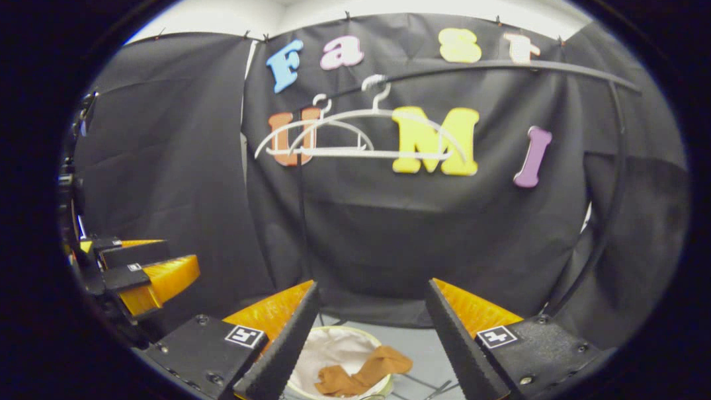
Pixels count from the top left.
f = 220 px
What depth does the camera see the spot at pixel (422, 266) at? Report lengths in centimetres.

88.8 cm.

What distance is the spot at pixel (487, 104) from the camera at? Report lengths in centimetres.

65.8 cm.

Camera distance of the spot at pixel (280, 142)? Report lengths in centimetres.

98.6 cm.

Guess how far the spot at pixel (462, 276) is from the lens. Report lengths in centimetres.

84.0 cm.

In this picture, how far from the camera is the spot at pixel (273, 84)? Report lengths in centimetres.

93.3 cm.

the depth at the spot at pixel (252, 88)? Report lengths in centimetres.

92.8 cm.

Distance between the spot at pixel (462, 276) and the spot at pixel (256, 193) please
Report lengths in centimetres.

116.2 cm.

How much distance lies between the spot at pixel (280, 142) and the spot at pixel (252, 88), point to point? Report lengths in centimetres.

42.3 cm.

